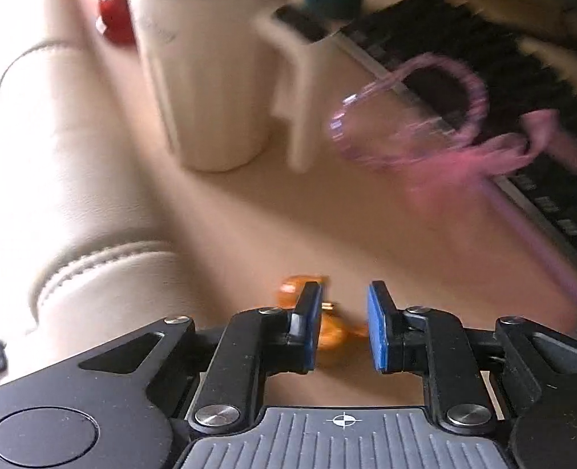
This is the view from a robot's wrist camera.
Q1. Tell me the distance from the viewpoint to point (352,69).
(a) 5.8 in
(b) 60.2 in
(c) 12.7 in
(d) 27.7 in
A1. (c) 12.7 in

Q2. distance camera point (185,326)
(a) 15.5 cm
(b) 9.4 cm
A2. (b) 9.4 cm

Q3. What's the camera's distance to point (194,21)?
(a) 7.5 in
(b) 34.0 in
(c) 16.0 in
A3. (a) 7.5 in

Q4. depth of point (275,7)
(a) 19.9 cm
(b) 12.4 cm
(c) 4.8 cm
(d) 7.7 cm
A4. (a) 19.9 cm

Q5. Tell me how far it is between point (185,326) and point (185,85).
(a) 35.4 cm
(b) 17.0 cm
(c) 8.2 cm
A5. (b) 17.0 cm

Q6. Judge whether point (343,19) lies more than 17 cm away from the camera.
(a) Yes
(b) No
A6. (a) Yes

